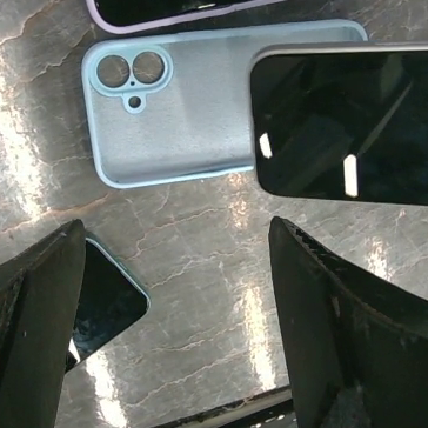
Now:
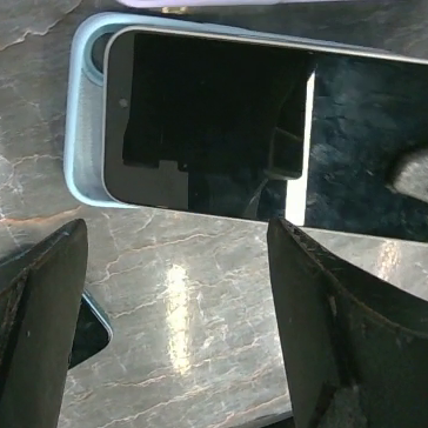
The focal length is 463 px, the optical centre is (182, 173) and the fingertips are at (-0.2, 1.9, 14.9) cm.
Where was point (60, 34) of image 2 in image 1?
[72, 63]
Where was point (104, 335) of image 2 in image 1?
[143, 303]
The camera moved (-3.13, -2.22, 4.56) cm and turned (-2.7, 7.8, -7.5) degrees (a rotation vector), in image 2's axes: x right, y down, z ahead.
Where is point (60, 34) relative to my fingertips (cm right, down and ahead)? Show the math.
In image 1: (72, 63)
Lens distortion: small
Corrected for the turn = (72, 63) rotated by (2.7, -7.8, 7.5) degrees = (19, 16)
Parallax in x = 19 - 60 = -41 px
Pixels from centre = 19 - 182 = -163 px
Depth = (focal length * move right - pixels from centre * move ahead) / parallax = (463 * (-3.13) - (-163) * 4.56) / (-41) = (-1449.19 - (-743.28)) / (-41) = -705.91 / (-41) = 17.2 cm
Right of the camera = (x - centre x) * depth / focal length = (60 - 182) * 17.2 / 463 = -4.5 cm
Down from the camera = (y - centre y) * depth / focal length = (34 - 173) * 17.2 / 463 = -5.2 cm
From the fingertips = (right, down, depth) - fingertips = (-4.5, -5.2, 17.2) - (-0.2, 1.9, 14.9) = (-4.3, -7.1, 2.3) cm
Is that point where the fingertips would close? no
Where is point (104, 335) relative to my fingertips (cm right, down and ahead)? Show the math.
In image 1: (143, 303)
Lens distortion: small
Corrected for the turn = (143, 303) rotated by (2.7, -7.8, 7.5) degrees = (64, 272)
Parallax in y = 272 - 335 = -63 px
Pixels from centre = 272 - 173 = 99 px
Depth = (focal length * move down - pixels from centre * move ahead) / parallax = (463 * (-2.22) - 99 * 4.56) / (-63) = (-1027.86 - 451.44) / (-63) = -1479.3 / (-63) = 23.5 cm
Right of the camera = (x - centre x) * depth / focal length = (104 - 182) * 23.5 / 463 = -4.0 cm
Down from the camera = (y - centre y) * depth / focal length = (335 - 173) * 23.5 / 463 = 8.2 cm
From the fingertips = (right, down, depth) - fingertips = (-4.0, 8.2, 23.5) - (-0.2, 1.9, 14.9) = (-3.8, 6.3, 8.6) cm
Is that point where the fingertips would close? no
